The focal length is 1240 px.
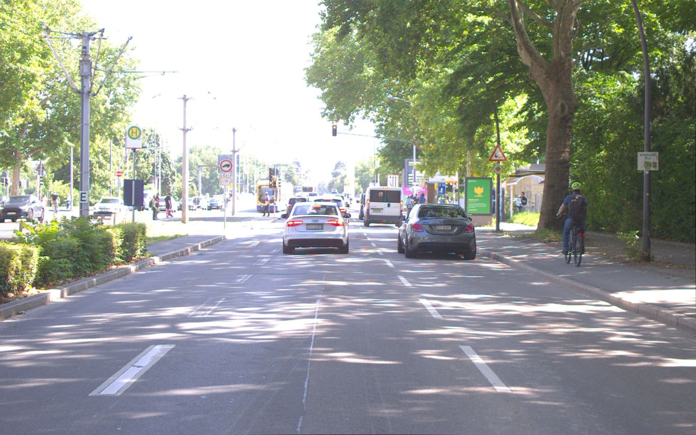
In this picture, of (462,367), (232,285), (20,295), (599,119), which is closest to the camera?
(462,367)

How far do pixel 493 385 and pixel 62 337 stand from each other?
5.75 meters

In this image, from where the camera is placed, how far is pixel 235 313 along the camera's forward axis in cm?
1647

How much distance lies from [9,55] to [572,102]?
35.0 m

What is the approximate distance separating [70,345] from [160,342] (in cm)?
94

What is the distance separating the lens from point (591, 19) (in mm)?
44148

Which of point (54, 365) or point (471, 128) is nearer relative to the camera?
point (54, 365)

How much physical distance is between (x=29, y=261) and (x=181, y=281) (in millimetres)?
5327

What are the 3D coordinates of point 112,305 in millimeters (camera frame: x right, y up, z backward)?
(-3396, -1341, -18080)

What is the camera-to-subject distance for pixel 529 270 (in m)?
28.6

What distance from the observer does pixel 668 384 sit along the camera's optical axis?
10.7 meters

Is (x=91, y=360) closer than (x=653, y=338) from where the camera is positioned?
Yes

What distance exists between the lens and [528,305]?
18.6 meters

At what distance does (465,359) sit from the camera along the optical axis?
39.3ft

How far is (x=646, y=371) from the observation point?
11.6m

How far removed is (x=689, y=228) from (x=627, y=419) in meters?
29.2

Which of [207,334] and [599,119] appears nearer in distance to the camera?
[207,334]

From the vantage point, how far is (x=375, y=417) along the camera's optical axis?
8.69 m

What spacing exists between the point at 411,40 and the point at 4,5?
2853 cm

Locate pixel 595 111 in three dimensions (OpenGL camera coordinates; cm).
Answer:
(905, 364, -4499)

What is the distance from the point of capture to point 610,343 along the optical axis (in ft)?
45.2

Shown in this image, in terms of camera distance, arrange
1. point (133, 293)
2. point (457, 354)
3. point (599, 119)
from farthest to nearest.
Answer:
1. point (599, 119)
2. point (133, 293)
3. point (457, 354)

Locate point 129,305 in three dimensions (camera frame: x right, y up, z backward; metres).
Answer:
(-3.15, -1.34, -18.09)
